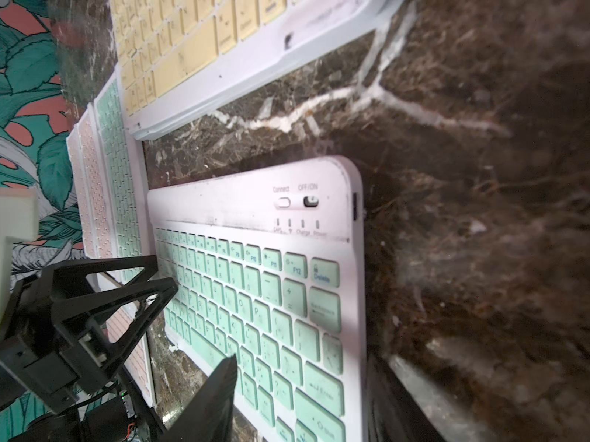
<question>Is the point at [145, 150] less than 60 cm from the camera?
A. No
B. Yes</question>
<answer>B</answer>
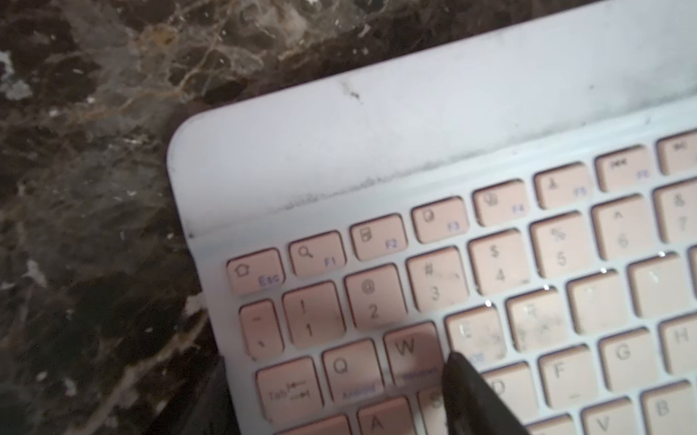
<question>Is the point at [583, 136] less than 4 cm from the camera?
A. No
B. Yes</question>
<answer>A</answer>
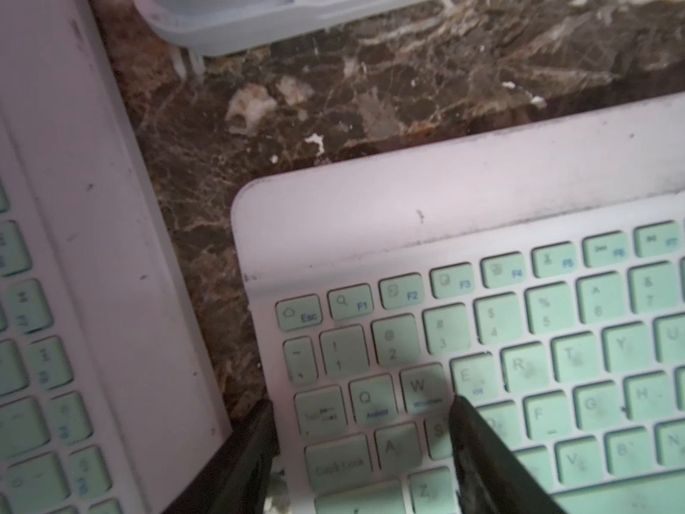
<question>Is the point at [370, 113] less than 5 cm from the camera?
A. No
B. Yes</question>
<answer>A</answer>
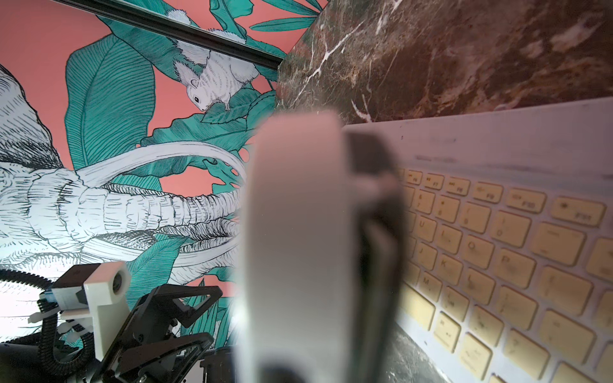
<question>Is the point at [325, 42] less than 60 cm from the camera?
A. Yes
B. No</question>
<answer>A</answer>
